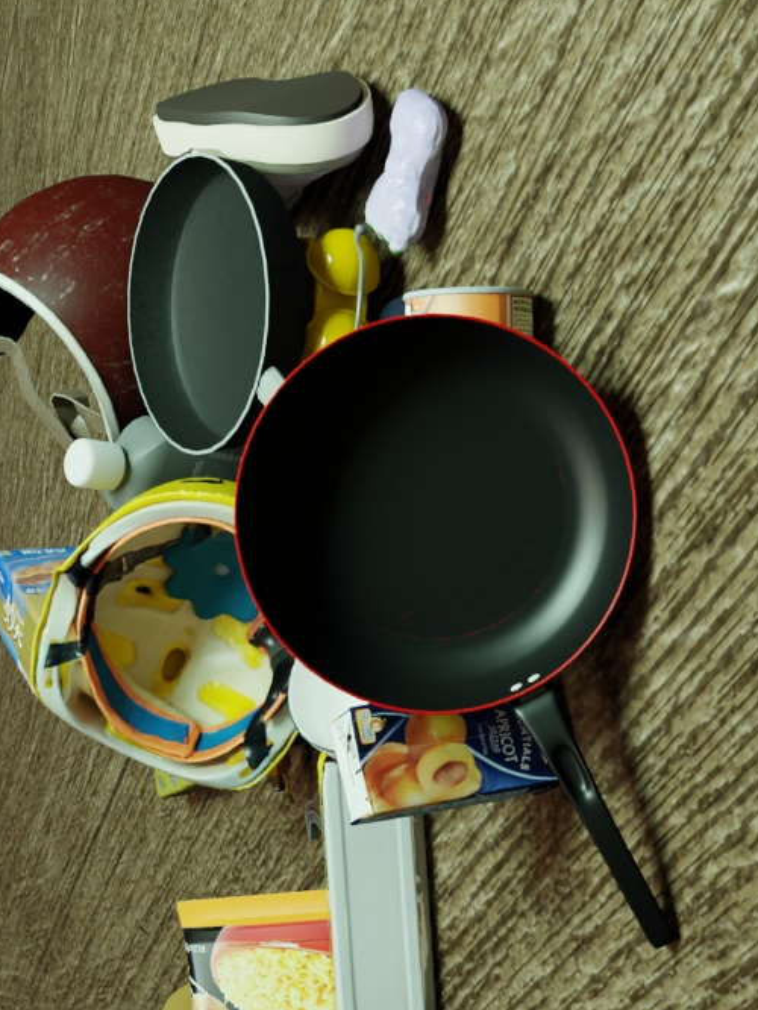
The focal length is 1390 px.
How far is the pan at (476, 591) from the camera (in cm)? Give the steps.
Edges: (357, 329), (667, 945)
Real span ≈ 36.7 cm
Span in the image = sqrt((667 - 357)^2 + (945 - 329)^2) = 690 px
Distance = focal length * real span / span in the image = 1390 * 36.7 / 690 = 73.9 cm
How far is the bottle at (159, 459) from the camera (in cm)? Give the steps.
Edges: (85, 488), (237, 449)
Real span ≈ 12.3 cm
Span in the image = sqrt((237 - 85)^2 + (488 - 449)^2) = 157 px
Distance = focal length * real span / span in the image = 1390 * 12.3 / 157 = 108.9 cm
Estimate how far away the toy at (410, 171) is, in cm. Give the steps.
Edges: (429, 95), (387, 247)
Real span ≈ 10.2 cm
Span in the image = sqrt((429 - 387)^2 + (247 - 95)^2) = 158 px
Distance = focal length * real span / span in the image = 1390 * 10.2 / 158 = 89.7 cm
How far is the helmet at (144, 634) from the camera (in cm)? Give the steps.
Edges: (191, 479), (191, 783)
Real span ≈ 22.4 cm
Span in the image = 783 - 479 = 304 px
Distance = focal length * real span / span in the image = 1390 * 22.4 / 304 = 102.4 cm
